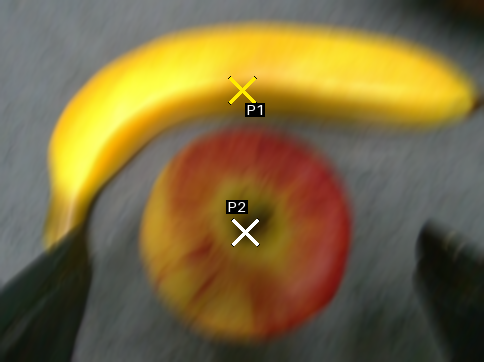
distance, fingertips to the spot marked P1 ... 8cm
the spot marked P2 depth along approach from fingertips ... 1cm
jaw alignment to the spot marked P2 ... 0cm right, 1cm down
